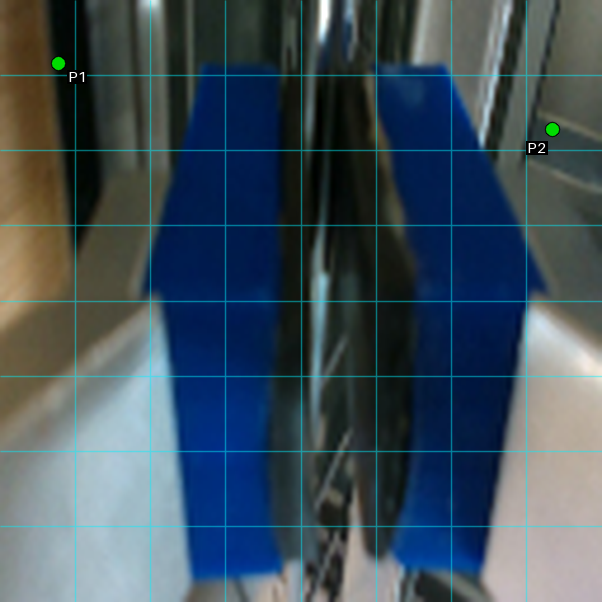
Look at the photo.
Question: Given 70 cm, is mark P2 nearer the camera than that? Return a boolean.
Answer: True

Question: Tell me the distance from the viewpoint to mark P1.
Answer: Estimated at 15.1 cm.

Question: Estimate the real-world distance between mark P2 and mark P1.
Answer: Close to 26.3 cm.

